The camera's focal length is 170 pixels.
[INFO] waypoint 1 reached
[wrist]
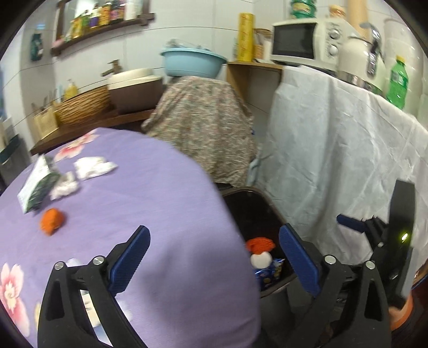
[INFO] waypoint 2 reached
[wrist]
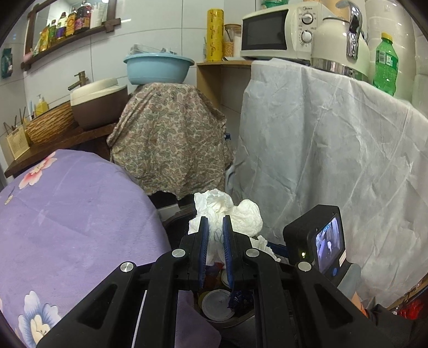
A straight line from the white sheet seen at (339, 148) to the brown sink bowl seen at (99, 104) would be 74.3 centimeters long.
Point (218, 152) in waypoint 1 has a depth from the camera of 82.0 centimeters.
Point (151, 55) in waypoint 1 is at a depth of 77.4 centimeters.
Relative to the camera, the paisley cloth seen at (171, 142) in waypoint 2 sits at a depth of 70.2 centimeters.
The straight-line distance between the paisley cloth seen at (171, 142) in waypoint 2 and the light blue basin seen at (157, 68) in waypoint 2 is 33.5 centimeters.
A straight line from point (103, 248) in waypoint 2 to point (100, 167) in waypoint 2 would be 17.9 centimeters long.
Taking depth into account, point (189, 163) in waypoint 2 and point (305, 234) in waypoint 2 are 70.3 centimeters apart.
